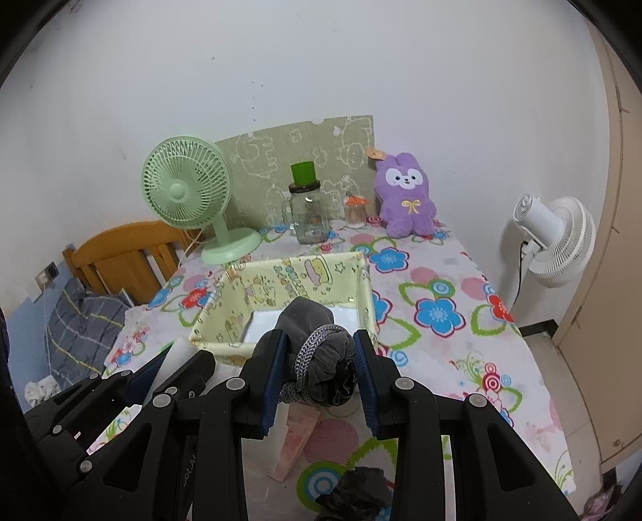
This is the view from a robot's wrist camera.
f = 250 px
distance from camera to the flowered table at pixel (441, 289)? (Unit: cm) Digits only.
38.2
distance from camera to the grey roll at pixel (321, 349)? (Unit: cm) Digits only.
10.8
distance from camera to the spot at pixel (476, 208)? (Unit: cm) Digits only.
63.2
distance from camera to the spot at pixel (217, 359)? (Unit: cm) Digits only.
23.0
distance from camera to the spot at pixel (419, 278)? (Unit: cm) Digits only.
41.5
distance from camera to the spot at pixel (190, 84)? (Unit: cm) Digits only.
46.4
